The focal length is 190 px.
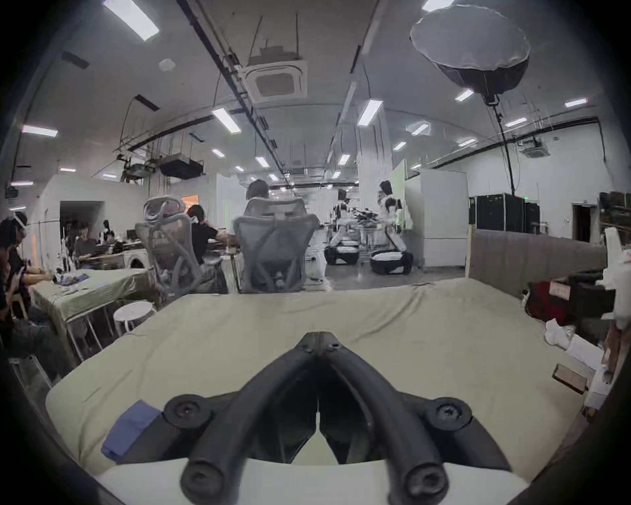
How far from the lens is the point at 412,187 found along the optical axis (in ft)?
10.35

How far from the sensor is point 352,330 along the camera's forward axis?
66.0 cm

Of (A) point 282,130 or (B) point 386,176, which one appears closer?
(B) point 386,176

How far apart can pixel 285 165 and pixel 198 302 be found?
8386 mm

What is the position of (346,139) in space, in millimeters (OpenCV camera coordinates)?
(1169, -4276, 6304)

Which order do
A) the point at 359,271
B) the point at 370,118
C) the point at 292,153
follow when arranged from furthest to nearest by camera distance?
the point at 292,153 > the point at 370,118 > the point at 359,271

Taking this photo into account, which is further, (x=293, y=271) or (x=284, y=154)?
(x=284, y=154)

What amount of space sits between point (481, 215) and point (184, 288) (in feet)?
17.21

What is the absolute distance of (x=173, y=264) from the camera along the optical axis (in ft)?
3.68

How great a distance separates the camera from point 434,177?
2.65 meters

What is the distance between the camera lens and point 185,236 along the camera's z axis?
1102mm

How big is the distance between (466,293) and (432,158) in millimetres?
8018

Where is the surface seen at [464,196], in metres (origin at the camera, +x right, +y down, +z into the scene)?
(2.658, -1.001, 2.605)

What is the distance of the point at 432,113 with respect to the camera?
4.72 m

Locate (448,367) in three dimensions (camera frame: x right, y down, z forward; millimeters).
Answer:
(377, 326, 381)

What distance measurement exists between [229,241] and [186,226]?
0.35 metres

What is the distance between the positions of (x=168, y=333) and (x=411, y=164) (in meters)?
8.33

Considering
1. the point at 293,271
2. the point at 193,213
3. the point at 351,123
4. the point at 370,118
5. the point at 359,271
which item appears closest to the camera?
the point at 293,271

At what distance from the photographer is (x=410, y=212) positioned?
3364 millimetres

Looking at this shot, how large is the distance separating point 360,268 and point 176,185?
7.29 meters

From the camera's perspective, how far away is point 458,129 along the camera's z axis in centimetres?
518.3

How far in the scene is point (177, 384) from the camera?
1.131 ft

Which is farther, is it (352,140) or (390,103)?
(352,140)
